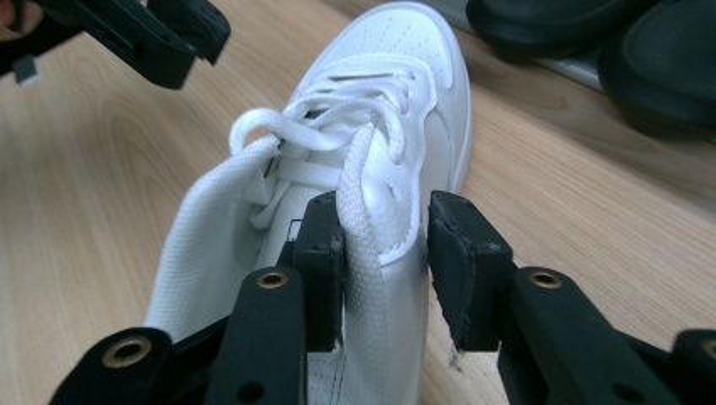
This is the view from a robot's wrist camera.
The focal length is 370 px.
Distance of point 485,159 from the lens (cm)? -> approx. 20.6 centimetres
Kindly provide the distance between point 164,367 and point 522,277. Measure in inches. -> approx. 2.5 inches
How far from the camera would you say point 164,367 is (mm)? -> approx. 55 millimetres
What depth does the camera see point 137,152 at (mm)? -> approx. 268 millimetres
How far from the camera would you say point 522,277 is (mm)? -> approx. 71 millimetres
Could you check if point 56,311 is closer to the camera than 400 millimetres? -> yes
